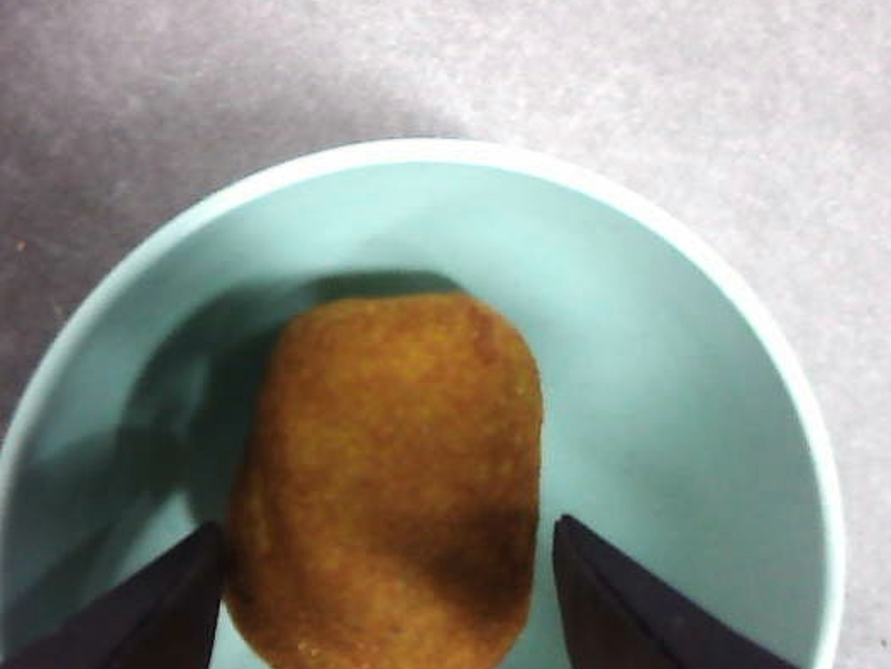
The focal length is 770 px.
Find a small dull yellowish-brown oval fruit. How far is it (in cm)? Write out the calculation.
Pixel: (388, 498)
Edges: (238, 484), (537, 509)
Apparent span = √((537 - 238)² + (509 - 484)²) = 300 px
Physical span ≈ 4.8 cm
Depth = focal length · physical span / apparent span = 770 · 4.8 / 300 = 12.3 cm
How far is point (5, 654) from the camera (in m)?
0.102
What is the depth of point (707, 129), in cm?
17.5
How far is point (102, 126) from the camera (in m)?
0.157
